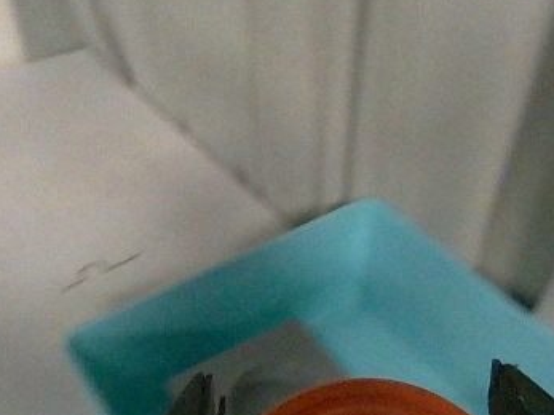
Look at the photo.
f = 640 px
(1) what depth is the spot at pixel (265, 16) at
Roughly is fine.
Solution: 47 centimeters
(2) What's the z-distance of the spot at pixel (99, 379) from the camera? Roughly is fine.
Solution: 34 centimeters
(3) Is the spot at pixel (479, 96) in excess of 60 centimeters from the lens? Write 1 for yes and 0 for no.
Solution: 0
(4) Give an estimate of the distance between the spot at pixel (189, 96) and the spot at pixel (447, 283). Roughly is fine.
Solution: 32 centimeters
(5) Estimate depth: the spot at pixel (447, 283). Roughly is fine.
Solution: 41 centimeters
